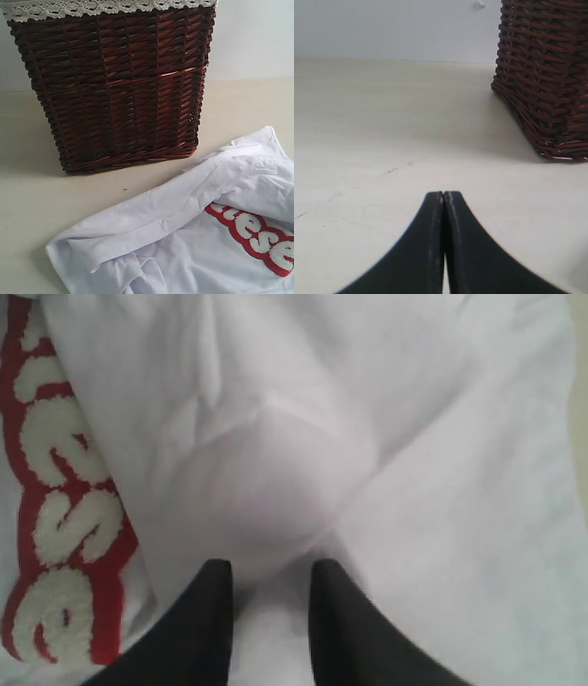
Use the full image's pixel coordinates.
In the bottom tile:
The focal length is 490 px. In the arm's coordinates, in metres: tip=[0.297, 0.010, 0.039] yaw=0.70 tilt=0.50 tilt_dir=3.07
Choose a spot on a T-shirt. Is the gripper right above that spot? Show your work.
T-shirt: at (350, 390)
Spot straight below the gripper: (315, 553)
Error right in the picture: about 0.010 m
Error up in the picture: about 0.055 m
Picture right, in the arm's axes = (cos(yaw), sin(yaw)) = (cos(0.70), sin(0.70)) = (0.765, 0.644)
Picture up, in the arm's axes = (-sin(yaw), cos(yaw)) = (-0.644, 0.765)
Move = error right * picture right + error up * picture up = 0.010 * (0.765, 0.644) + 0.055 * (-0.644, 0.765) = (-0.028, 0.049) m
Target = tip + move = (0.297, 0.010) + (-0.028, 0.049) = (0.269, 0.059) m
Distance to move = sqrt((-0.028)^2 + 0.049^2) = 0.056 m
Lined up (within 0.02 m)? 0.056 >= 0.02, so no
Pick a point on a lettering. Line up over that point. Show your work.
Lettering: at (58, 529)
Spot straight below the gripper: (315, 553)
Error right in the picture: about -0.113 m
Error up in the picture: about -0.002 m
Picture right, in the arm's axes = (cos(yaw), sin(yaw)) = (cos(0.70), sin(0.70)) = (0.765, 0.644)
Picture up, in the arm's axes = (-sin(yaw), cos(yaw)) = (-0.644, 0.765)
Move = error right * picture right + error up * picture up = -0.113 * (0.765, 0.644) + (-0.002) * (-0.644, 0.765) = (-0.085, -0.074) m
Target = tip + move = (0.297, 0.010) + (-0.085, -0.074) = (0.212, -0.064) m
Distance to move = sqrt((-0.085)^2 + (-0.074)^2) = 0.113 m
Lined up before the move (within 0.02 m)? 0.113 >= 0.02, so no
